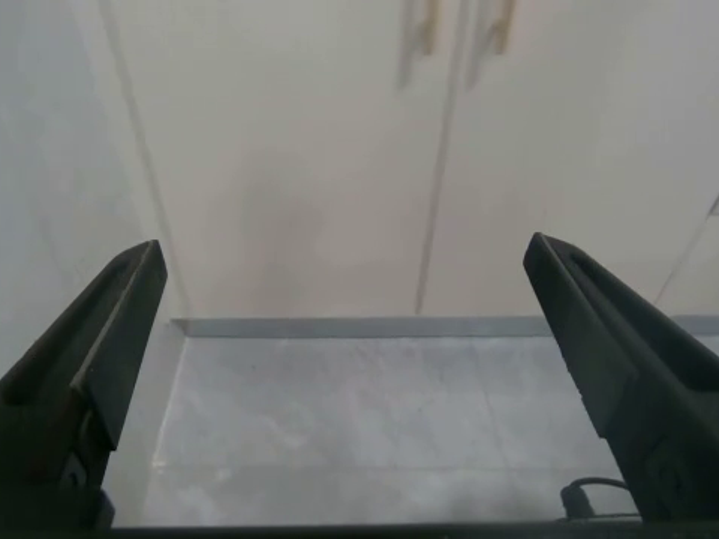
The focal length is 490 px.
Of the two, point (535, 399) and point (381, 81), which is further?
point (535, 399)

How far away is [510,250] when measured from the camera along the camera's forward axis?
31.00 inches

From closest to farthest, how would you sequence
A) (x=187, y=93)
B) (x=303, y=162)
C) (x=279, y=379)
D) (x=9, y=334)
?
(x=9, y=334)
(x=187, y=93)
(x=303, y=162)
(x=279, y=379)

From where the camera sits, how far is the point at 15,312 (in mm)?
414

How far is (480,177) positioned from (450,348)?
0.377 metres

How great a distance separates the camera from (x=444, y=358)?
930 mm

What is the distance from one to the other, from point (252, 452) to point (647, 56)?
77.8 cm

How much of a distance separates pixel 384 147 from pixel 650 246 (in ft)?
1.536

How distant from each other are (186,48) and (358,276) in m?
0.418

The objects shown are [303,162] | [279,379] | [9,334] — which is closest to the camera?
[9,334]

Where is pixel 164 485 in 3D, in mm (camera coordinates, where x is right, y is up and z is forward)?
(-305, -339, 713)

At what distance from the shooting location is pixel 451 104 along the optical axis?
62.6cm

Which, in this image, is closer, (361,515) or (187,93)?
(187,93)

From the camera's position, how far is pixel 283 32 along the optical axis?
551mm

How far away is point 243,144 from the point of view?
63.3cm

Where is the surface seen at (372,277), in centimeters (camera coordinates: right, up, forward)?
(1.8, -1.5, 80.0)

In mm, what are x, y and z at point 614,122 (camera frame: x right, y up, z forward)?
(331, 192, 659)

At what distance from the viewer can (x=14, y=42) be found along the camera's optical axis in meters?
0.417

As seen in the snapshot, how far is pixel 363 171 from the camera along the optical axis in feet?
2.218

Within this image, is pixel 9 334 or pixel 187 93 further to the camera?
pixel 187 93

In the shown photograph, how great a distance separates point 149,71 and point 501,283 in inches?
24.42

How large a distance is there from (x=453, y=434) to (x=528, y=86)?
0.543 meters

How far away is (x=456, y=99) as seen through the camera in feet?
2.041
